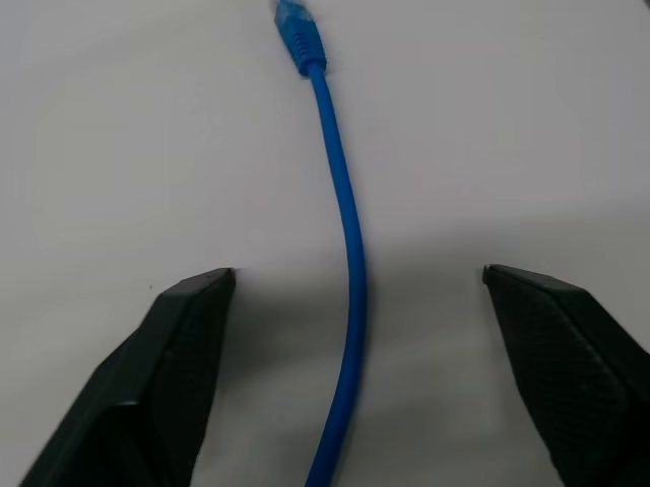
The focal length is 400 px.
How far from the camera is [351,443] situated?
0.292 feet

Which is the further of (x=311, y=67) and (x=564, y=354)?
(x=311, y=67)

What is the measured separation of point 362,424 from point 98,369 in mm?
56

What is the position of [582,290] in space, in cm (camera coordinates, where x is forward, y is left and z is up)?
(7.4, -4.8, -0.8)

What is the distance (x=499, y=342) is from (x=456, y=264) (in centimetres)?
2.1

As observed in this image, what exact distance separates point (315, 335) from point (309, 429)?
0.02 meters

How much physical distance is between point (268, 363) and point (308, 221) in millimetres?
37

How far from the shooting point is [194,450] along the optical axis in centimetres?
7.1

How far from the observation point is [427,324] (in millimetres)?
98

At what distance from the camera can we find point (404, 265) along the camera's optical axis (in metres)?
0.10

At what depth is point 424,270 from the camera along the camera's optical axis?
4.04 inches

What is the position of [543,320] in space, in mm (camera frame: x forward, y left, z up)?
(75, -42, -14)

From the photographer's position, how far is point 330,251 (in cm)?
10.4

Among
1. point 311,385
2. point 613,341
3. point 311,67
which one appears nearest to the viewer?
point 613,341

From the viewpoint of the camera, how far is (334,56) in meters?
0.13

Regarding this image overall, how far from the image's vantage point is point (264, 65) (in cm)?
12.5

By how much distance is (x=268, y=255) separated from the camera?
10.3cm

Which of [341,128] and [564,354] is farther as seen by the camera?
[341,128]

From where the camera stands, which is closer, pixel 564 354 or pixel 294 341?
pixel 564 354

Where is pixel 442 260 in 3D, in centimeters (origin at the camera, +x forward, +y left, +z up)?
(10.4, -3.1, -0.4)

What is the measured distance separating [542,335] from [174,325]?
0.07 m

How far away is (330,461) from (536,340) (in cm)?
4.9

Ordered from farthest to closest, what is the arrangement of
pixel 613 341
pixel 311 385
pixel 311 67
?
pixel 311 67 > pixel 311 385 > pixel 613 341
